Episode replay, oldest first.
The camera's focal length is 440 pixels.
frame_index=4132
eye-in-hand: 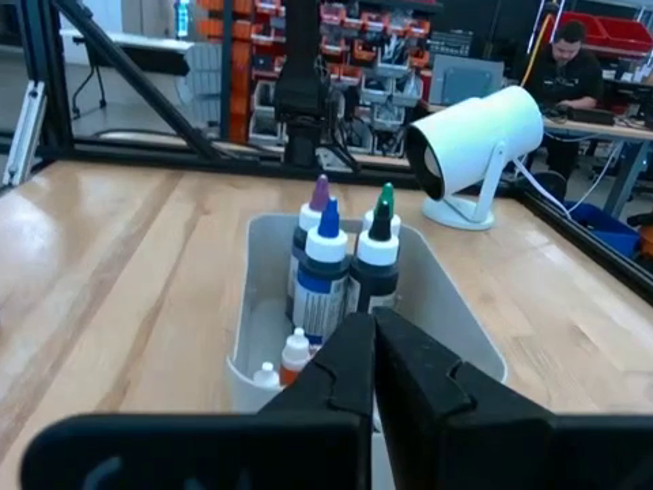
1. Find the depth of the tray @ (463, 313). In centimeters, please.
27.3 centimetres from the camera.
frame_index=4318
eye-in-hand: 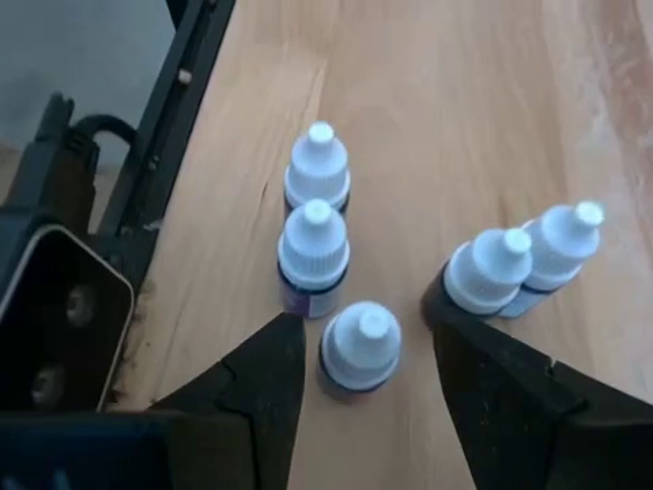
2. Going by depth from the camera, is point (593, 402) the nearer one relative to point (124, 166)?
Yes.
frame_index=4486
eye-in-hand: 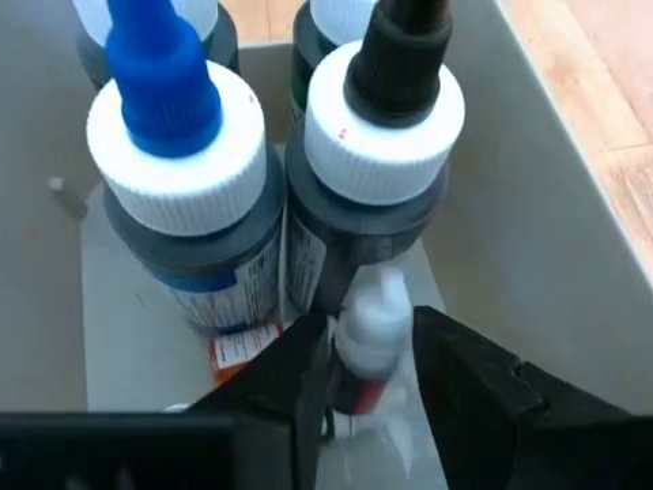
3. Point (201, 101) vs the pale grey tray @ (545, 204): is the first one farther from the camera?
No.
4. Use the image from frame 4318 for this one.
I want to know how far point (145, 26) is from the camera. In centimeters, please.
It's roughly 133.6 centimetres from the lens.
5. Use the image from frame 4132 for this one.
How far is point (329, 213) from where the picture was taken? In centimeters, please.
Somewhere near 29.1 centimetres.
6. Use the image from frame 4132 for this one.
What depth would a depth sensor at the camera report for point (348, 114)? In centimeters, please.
About 227.5 centimetres.
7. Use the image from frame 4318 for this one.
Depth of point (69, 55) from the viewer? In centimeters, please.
Roughly 127.3 centimetres from the viewpoint.
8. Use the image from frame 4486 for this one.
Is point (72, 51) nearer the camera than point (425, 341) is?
No.
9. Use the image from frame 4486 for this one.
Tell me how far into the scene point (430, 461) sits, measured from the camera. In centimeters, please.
I'd estimate 14.3 centimetres.
